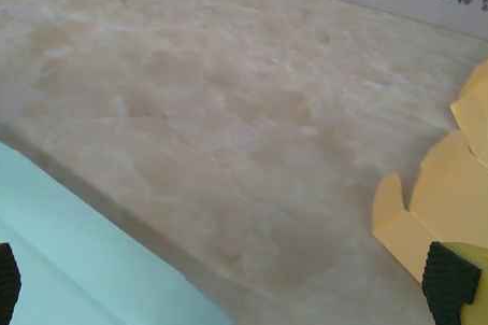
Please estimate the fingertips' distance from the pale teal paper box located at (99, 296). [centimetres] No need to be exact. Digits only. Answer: 19
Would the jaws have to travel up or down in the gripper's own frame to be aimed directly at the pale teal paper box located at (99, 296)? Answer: down
